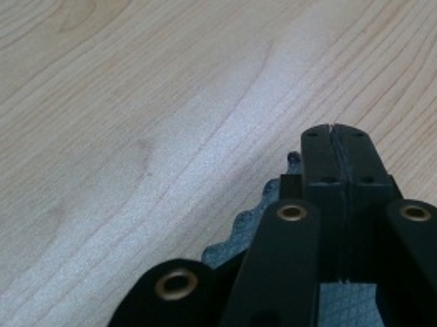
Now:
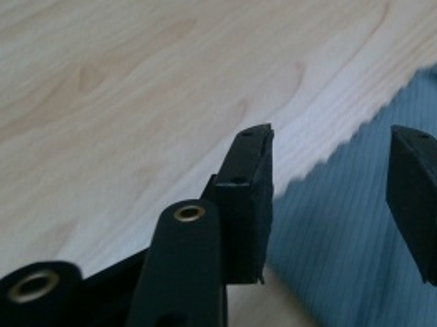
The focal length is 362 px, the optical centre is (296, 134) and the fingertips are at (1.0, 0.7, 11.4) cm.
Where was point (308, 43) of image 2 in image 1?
[159, 108]
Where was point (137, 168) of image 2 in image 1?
out of view
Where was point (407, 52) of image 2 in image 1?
[295, 111]
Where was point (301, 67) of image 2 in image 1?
[148, 145]
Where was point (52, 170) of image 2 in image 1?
out of view
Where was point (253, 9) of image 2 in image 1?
[83, 57]
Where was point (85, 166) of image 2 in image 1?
out of view
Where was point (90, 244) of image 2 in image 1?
out of view
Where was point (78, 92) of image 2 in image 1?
out of view
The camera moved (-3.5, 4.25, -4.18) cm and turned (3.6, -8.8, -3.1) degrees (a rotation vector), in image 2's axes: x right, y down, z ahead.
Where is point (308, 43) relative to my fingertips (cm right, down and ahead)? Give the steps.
Match in image 1: (159, 108)
Lens distortion: small
Corrected for the turn = (159, 108) rotated by (-3.6, 8.8, 3.1) degrees = (221, 126)
Parallax in x = 221 - 308 = -87 px
Pixels from centre = 221 - 296 = -75 px
Depth = (focal length · move right - pixels from centre · move ahead) / parallax = (362 · (-3.5) - (-75) · (-4.18)) / (-87) = (-1267 - 313.5) / (-87) = -1580.5 / (-87) = 18.2 cm
Right of the camera = (x - centre x) · depth / focal length = (308 - 296) · 18.2 / 362 = 0.6 cm
Down from the camera = (y - centre y) · depth / focal length = (43 - 134) · 18.2 / 362 = -4.6 cm
Offset = (right, down, depth) - fingertips = (0.6, -4.6, 18.2) - (1.0, 0.7, 11.4) = (-0.4, -5.3, 6.8) cm
Between the fingers? no
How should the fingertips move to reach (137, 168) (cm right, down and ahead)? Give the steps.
Match in image 1: out of view, so can't triangulate
Depth by eye ≈ 14.6 cm
Right of the camera = (x - centre x) · depth / focal length = (137 - 296) · 14.6 / 362 = -6.4 cm
Down from the camera = (y - centre y) · depth / focal length = (168 - 134) · 14.6 / 362 = 1.4 cm
Offset = (right, down, depth) - fingertips = (-6.4, 1.4, 14.6) - (1.0, 0.7, 11.4) = (-7.4, 0.7, 3.2) cm
Between the fingers? no
